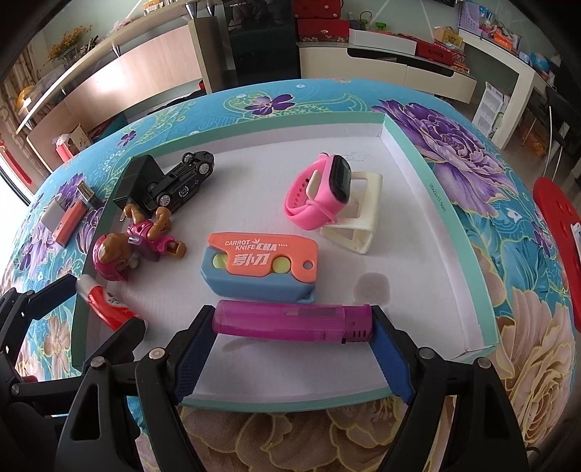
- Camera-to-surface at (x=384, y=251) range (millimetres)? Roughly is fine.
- The camera depth at the surface at (x=384, y=251) is 145 millimetres.
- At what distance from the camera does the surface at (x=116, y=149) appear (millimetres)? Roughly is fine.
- The camera depth at the surface at (x=116, y=149) is 261 millimetres.
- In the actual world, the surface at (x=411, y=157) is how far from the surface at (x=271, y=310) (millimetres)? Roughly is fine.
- Measured in 3D, the distance from the surface at (x=411, y=157) to the surface at (x=271, y=310) is 171 millimetres.
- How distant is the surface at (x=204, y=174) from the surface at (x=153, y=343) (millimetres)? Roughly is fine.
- Taking depth into account, the surface at (x=153, y=343) and the surface at (x=204, y=174) are 143 millimetres apart.
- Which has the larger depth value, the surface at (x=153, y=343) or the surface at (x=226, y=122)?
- Between the surface at (x=153, y=343) and the surface at (x=226, y=122), the greater distance from the camera belongs to the surface at (x=226, y=122).
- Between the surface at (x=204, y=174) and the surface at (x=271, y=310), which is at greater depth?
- Of the surface at (x=204, y=174) and the surface at (x=271, y=310), the more remote from the camera is the surface at (x=204, y=174).
